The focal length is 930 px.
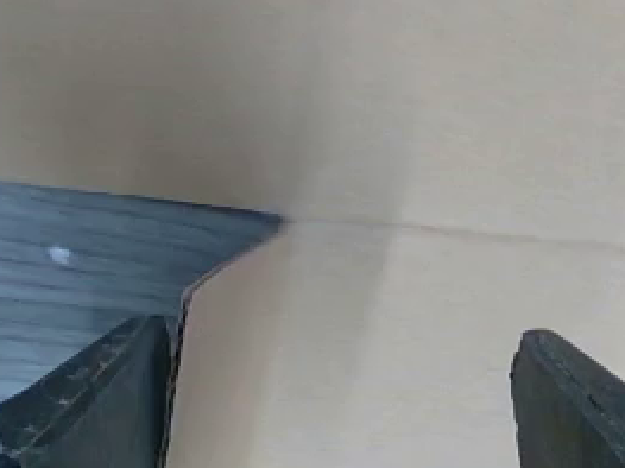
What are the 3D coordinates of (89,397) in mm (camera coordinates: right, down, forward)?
(-26, 19, 109)

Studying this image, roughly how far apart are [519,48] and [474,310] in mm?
58

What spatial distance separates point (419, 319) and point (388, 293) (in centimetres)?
1.0

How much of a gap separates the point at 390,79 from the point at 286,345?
0.193ft

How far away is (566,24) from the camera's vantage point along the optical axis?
19.8 centimetres

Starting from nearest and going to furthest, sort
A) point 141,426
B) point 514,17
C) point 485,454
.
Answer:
point 141,426 → point 514,17 → point 485,454

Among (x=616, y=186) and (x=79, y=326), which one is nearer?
(x=79, y=326)

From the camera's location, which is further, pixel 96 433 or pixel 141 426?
pixel 141 426

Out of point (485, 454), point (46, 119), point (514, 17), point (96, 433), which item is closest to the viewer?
point (96, 433)

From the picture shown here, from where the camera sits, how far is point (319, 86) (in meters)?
0.183

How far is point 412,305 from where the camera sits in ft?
0.664

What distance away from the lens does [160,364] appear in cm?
14.6

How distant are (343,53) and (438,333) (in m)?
0.066

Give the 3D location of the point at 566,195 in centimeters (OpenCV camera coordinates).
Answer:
(5.8, -0.9, 20.9)

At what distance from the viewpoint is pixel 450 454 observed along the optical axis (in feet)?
0.709

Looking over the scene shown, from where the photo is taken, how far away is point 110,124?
171 millimetres

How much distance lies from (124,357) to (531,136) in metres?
0.112

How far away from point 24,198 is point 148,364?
0.163 feet

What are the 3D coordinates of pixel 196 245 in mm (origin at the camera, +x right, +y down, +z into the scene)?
(-23, 2, 182)

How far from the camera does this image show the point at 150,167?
176mm

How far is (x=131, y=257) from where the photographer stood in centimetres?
17.9

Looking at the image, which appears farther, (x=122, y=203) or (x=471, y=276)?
(x=471, y=276)

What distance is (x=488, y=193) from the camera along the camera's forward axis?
0.201 meters
